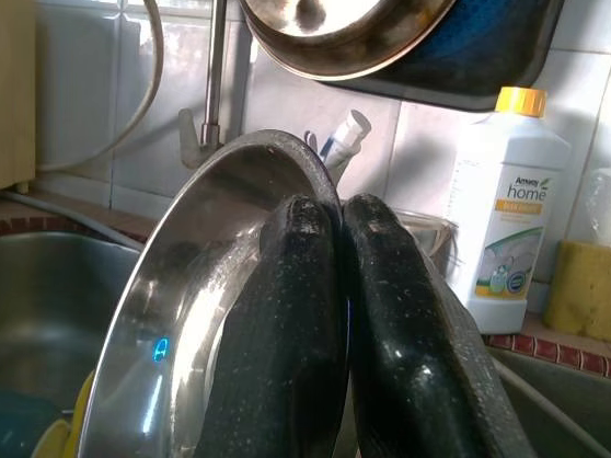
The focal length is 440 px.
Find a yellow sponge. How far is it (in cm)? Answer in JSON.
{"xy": [592, 285], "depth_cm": 43.5}
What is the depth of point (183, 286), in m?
0.206
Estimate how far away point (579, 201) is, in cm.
45.7
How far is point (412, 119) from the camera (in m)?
0.497
